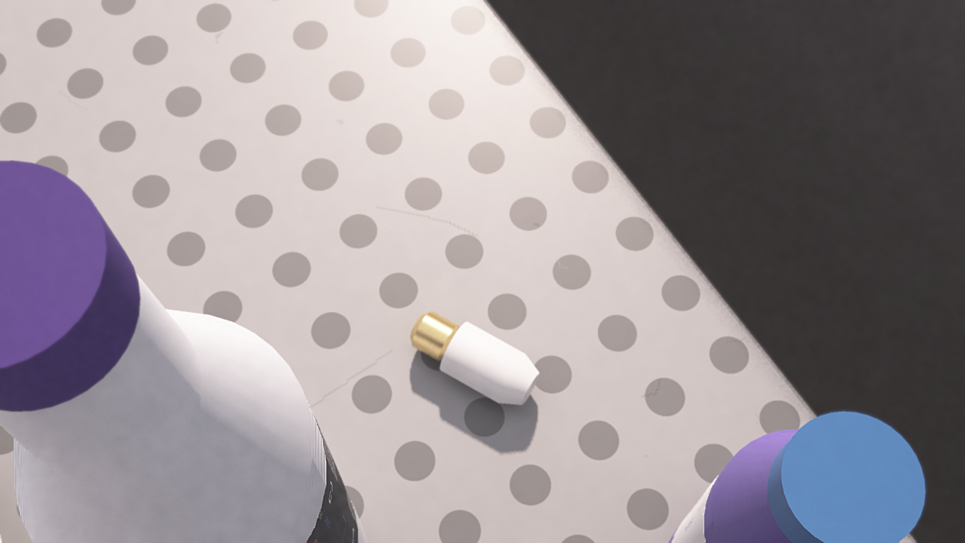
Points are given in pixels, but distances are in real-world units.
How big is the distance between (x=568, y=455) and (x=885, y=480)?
14.4 cm

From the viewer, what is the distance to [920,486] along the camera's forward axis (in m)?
0.247

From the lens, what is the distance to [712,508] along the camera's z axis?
0.285 m

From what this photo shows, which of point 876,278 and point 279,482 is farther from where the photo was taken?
point 876,278

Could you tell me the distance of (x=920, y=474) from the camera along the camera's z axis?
0.248 meters

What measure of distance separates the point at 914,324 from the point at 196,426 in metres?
0.394

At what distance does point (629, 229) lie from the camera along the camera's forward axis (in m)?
0.411

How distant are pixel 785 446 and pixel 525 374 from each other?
131mm

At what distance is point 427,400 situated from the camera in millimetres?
386

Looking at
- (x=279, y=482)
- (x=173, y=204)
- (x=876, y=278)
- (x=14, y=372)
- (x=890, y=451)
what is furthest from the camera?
(x=876, y=278)

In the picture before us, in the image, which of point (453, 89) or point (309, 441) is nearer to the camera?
point (309, 441)

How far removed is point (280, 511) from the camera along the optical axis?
0.229m

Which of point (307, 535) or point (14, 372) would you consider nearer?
point (14, 372)

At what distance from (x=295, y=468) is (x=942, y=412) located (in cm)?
39.0

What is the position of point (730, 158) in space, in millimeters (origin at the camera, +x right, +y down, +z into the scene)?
(123, -56, 585)

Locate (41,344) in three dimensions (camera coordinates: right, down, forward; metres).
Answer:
(-0.055, 0.009, 0.148)

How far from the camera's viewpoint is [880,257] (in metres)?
0.511

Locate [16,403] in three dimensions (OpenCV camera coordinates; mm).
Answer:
(-63, 18, 159)

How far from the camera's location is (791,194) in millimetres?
550

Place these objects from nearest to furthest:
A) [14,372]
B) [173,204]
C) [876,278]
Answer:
[14,372] → [173,204] → [876,278]

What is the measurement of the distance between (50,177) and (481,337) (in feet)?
0.753

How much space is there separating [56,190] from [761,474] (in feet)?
0.568

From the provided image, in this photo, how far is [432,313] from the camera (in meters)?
0.384
